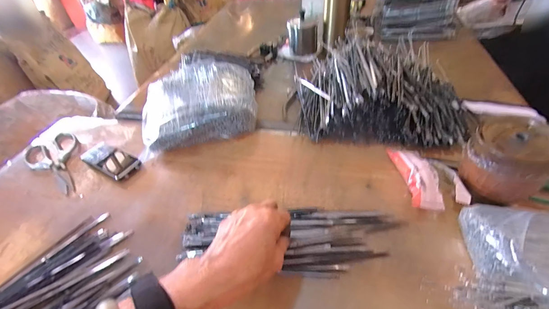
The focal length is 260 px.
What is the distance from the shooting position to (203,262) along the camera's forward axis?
241 mm

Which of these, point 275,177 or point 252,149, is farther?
point 252,149

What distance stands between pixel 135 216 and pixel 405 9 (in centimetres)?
91.0

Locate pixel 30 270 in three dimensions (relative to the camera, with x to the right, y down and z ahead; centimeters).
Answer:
(-33.7, 16.1, 36.1)

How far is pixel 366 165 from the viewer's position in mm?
441

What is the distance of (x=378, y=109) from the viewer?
41.9 cm

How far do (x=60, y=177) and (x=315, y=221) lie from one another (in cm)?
48.2

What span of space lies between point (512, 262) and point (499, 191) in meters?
0.099

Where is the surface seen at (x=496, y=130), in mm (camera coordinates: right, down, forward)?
(267, -29, 314)

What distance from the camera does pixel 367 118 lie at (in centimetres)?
43.7

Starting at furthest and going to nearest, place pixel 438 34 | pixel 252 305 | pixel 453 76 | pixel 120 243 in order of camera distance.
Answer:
pixel 438 34, pixel 453 76, pixel 120 243, pixel 252 305

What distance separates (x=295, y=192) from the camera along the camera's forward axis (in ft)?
1.357

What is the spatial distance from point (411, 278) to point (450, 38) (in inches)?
28.43

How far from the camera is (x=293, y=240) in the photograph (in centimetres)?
34.0

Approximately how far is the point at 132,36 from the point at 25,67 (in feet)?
1.975

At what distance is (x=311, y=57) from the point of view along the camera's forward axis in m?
0.712

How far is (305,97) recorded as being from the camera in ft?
1.775

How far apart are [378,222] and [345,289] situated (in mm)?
101

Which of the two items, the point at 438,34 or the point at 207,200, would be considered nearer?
the point at 207,200

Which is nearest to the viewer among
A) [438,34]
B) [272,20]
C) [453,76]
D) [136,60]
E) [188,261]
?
[188,261]

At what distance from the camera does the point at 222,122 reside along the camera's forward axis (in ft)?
1.635

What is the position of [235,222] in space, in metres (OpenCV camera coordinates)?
(-0.041, 0.073, 0.277)

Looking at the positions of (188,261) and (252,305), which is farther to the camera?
(252,305)
